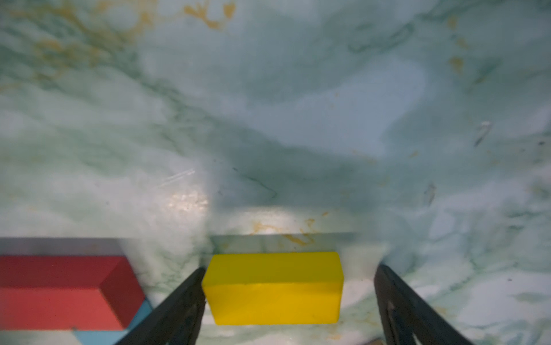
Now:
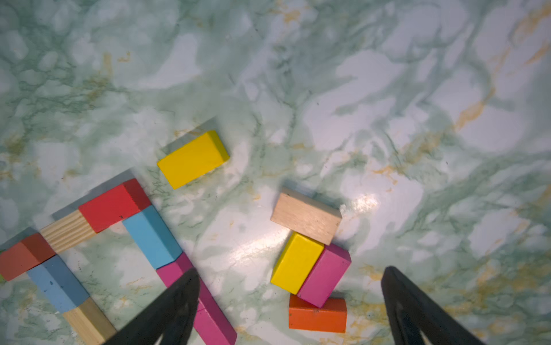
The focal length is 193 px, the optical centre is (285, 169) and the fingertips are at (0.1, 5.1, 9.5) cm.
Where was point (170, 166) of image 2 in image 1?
[229, 298]
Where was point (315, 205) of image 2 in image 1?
out of view
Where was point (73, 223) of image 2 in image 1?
out of view
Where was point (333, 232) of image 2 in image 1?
out of view
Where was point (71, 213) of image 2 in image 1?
out of view
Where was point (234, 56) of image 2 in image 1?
[464, 160]
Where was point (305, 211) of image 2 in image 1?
out of view
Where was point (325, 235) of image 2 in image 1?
out of view
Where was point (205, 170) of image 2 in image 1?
[295, 320]
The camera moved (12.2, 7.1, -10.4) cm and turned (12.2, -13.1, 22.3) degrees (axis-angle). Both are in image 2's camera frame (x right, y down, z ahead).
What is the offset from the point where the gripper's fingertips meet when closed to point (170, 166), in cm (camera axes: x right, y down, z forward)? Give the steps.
Same point in image 1: (229, 298)
Lens distortion: small
Corrected for the turn = (229, 298) rotated by (-12.2, 13.1, -22.3) degrees = (338, 372)
Parallax in y = 372 - 166 = 206 px
Pixels from centre = 372 - 169 = 203 px
Depth = (focal length × move down - pixels from centre × move ahead) / parallax = (193 × 7.1 - 203 × (-10.4)) / 206 = (1370.3 - (-2111.2)) / 206 = 3481.5 / 206 = 16.9 cm
Right of the camera = (x - centre x) × depth / focal length = (170 - 285) × 16.9 / 193 = -10.1 cm
Down from the camera = (y - centre y) × depth / focal length = (166 - 169) × 16.9 / 193 = -0.3 cm
From the fingertips = (right, down, depth) - fingertips = (-10.1, -0.3, 16.9) - (0.1, 5.1, 9.5) = (-10.2, -5.4, 7.4) cm
Between the fingers? no
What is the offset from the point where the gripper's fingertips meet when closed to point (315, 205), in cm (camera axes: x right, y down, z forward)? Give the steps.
Same point in image 1: out of view, so can't triangulate
Depth ≈ 17.7 cm
Right of the camera = (x - centre x) × depth / focal length = (315 - 285) × 17.7 / 193 = 2.8 cm
Down from the camera = (y - centre y) × depth / focal length = (205 - 169) × 17.7 / 193 = 3.3 cm
From the fingertips = (right, down, depth) - fingertips = (2.8, 3.3, 17.7) - (0.1, 5.1, 9.5) = (2.7, -1.8, 8.2) cm
Between the fingers? no
